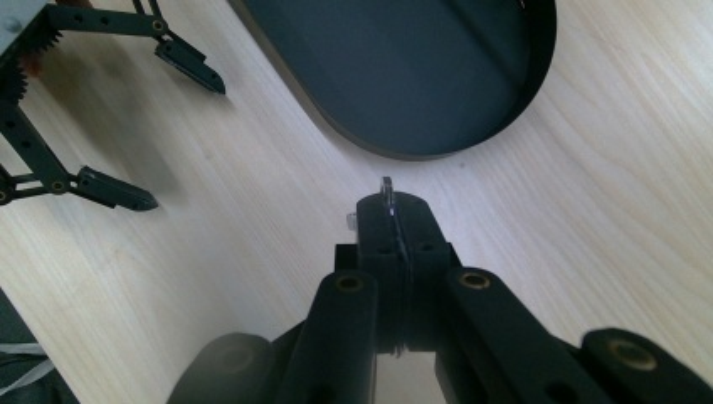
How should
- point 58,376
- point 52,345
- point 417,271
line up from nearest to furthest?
point 417,271 < point 52,345 < point 58,376

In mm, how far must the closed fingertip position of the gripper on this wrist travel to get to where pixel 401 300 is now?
33

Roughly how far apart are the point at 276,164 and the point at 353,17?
0.107 metres

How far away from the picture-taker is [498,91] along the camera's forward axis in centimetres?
23.6

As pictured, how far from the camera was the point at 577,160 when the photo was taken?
9.42 inches

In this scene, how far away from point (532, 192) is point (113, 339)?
282mm

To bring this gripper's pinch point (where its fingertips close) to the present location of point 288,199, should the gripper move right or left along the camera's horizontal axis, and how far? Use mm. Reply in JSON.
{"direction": "left", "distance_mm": 52}

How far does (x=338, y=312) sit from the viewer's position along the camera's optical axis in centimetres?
6.4

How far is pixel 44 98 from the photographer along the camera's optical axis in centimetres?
23.2

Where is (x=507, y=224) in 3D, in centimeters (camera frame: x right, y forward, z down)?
(9.8, 23.6, 1.5)

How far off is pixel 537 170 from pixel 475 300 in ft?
0.660

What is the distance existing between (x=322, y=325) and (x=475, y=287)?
31 mm

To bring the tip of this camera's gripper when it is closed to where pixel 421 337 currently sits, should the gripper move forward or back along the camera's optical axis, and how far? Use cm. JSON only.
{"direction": "back", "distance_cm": 2.9}

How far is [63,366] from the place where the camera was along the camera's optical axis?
0.738 ft

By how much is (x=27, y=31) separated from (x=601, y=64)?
321 millimetres

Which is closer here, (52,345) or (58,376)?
(52,345)

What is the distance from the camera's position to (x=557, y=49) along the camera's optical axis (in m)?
0.241

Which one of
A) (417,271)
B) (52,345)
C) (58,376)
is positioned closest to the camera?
(417,271)

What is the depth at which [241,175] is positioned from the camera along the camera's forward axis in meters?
0.232

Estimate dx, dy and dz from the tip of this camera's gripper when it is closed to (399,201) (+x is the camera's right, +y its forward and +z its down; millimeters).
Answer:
(5, 4, -7)

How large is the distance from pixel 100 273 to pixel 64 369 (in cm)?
6.2

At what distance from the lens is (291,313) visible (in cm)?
23.0

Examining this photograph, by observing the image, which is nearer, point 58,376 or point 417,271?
point 417,271

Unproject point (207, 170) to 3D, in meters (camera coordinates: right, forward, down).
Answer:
(-0.094, 0.232, -0.020)

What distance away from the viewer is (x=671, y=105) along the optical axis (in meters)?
0.242

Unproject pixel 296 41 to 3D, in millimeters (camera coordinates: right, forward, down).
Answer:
(-38, 235, -103)
